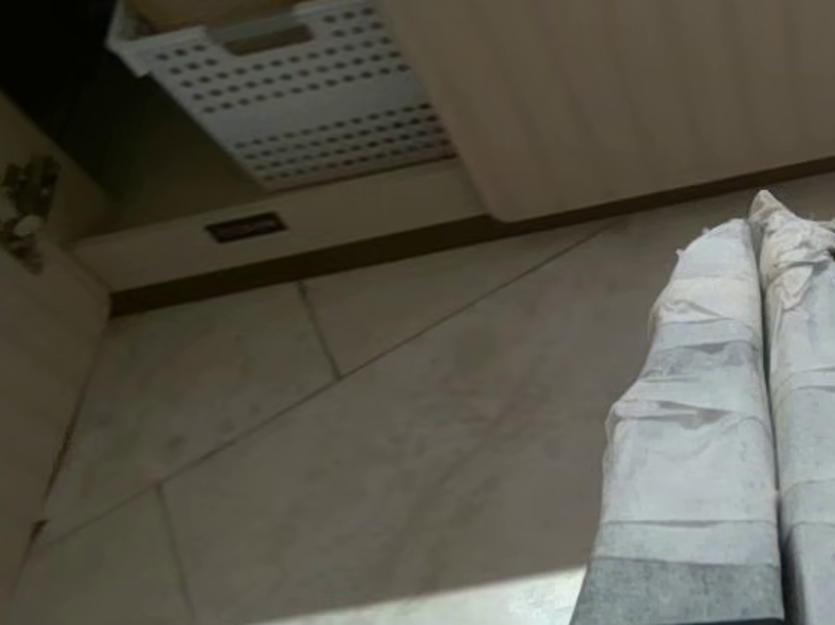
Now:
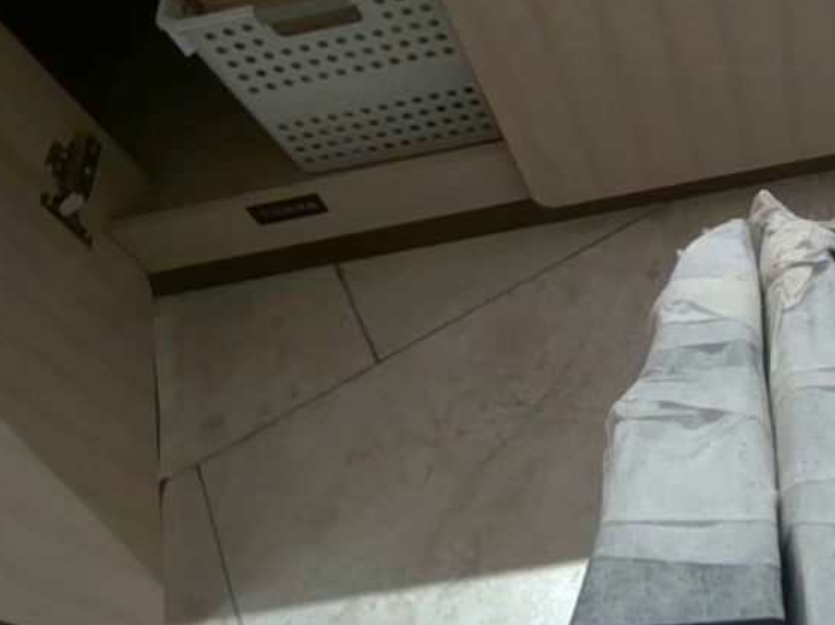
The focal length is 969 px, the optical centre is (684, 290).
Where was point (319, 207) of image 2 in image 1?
[278, 224]
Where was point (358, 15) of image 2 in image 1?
[309, 34]
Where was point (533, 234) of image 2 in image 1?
[491, 249]
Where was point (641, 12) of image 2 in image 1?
[588, 28]
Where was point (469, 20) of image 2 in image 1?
[416, 38]
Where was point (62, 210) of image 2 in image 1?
[16, 231]
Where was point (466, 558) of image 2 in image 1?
[423, 575]
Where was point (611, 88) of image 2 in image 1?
[562, 104]
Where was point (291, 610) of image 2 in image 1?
out of view
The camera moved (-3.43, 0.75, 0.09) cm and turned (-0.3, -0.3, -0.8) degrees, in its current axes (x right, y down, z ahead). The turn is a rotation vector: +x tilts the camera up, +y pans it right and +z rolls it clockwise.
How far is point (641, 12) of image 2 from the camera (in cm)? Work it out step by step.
In image 1: (588, 28)
Lens distortion: small
Without the rotation = (588, 28) rotated by (0.3, 0.3, 0.8) degrees = (597, 21)
Shift in x = 597 - 641 = -44 px
Pixels from centre = 597 - 684 = -87 px
Depth = (focal length · move right - pixels from centre · move ahead) / shift = (969 · (-3.43) - (-87) · 0.09) / (-44) = (-3323.67 - (-7.83)) / (-44) = -3315.84 / (-44) = 75.4 cm
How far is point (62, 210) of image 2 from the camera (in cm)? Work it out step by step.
In image 1: (16, 231)
Lens distortion: too large to triangulate
Estimated depth ≈ 83.7 cm
